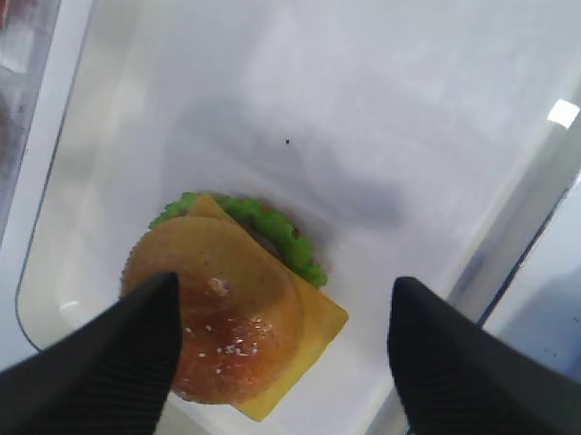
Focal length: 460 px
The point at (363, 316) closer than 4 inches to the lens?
No.
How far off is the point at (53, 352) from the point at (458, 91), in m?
0.200 metres.
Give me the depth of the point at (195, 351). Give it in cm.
19.4 centimetres.
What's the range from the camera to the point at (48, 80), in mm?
315 millimetres.
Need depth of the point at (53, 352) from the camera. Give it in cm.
7.9 centimetres.
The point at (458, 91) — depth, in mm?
218 millimetres.
